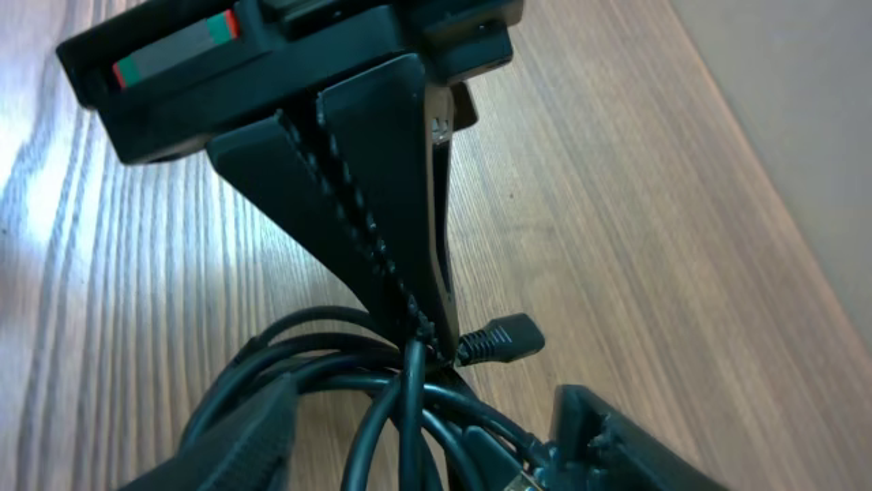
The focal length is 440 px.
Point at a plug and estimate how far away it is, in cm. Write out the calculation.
Position in the image: (510, 340)
Edges: (492, 321), (503, 362)
Size in pixels = sqrt((503 - 492)^2 + (362 - 321)^2) = 42 px
True size ≈ 1.3 cm
Depth = focal length * true size / size in pixels = 440 * 1.3 / 42 = 13.6 cm
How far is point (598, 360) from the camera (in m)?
0.319
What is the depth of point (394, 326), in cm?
12.2
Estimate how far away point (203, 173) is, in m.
0.293
